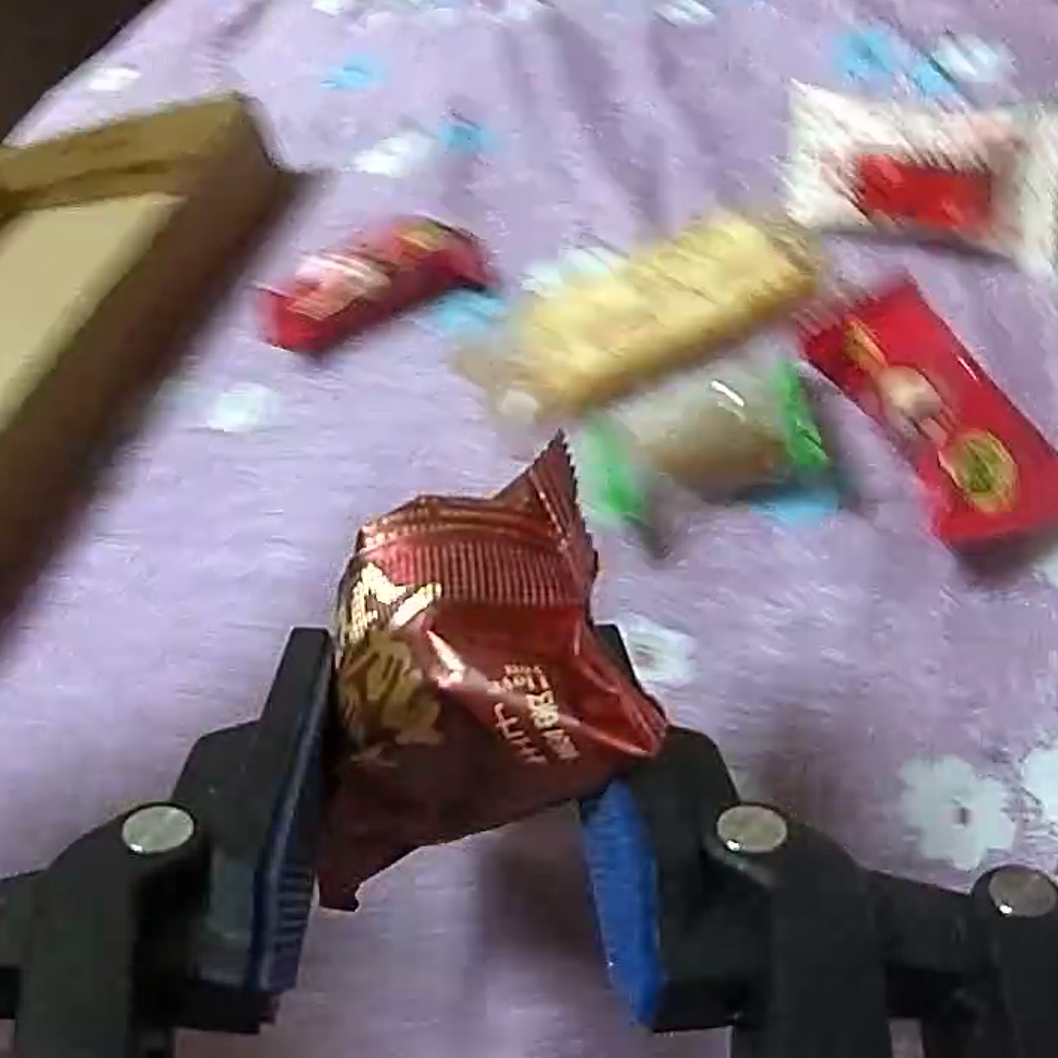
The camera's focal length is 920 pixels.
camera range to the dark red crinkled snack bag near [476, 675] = 8.9cm.
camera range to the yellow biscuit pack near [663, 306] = 21.4cm.
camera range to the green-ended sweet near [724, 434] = 17.9cm.
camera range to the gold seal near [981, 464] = 15.0cm.
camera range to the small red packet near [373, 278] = 25.8cm.
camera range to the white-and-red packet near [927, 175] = 19.3cm.
